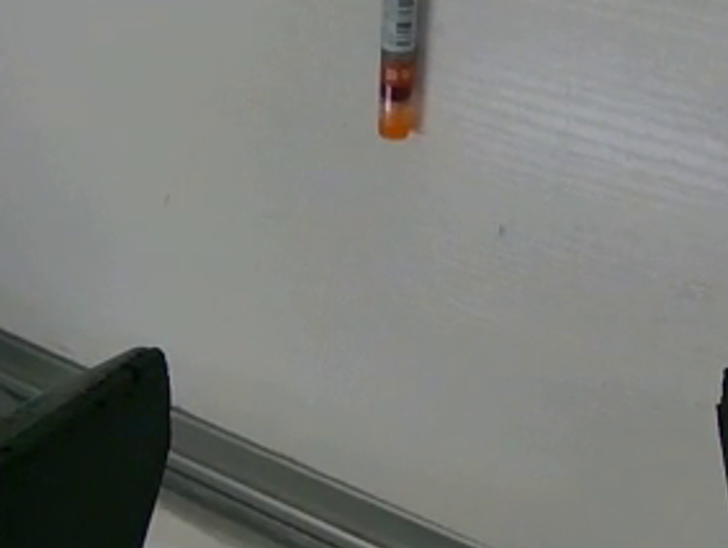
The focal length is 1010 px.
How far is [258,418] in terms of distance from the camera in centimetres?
42.3

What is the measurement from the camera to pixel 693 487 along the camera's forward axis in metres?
0.30

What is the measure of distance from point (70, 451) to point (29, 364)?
0.42m

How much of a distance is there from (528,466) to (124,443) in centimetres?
22.5

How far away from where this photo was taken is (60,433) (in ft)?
0.39

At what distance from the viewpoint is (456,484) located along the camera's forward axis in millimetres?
367

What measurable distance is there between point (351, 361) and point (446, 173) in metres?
0.10

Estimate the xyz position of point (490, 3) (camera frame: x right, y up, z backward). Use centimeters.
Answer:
(3.3, 7.1, -26.3)

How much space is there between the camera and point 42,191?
43.9 centimetres

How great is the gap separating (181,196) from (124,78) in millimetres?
47

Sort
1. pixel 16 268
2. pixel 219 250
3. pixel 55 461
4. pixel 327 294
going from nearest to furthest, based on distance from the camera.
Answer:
pixel 55 461 < pixel 327 294 < pixel 219 250 < pixel 16 268

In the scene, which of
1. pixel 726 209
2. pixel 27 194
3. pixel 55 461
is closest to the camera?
pixel 55 461

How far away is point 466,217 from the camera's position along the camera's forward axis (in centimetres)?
30.3

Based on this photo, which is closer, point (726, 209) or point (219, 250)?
point (726, 209)

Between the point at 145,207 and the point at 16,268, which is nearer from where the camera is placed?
the point at 145,207

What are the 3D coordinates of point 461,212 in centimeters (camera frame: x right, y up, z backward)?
(3.0, 1.9, -30.3)

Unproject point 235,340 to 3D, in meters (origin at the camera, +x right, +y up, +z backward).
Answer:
(-0.050, -0.026, -0.407)

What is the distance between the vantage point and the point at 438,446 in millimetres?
362

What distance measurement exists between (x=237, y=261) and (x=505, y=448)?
0.12m

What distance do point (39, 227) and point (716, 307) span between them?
0.30 metres

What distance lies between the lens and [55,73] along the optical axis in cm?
39.2

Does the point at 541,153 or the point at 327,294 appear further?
the point at 327,294

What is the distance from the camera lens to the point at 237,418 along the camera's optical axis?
0.43 m
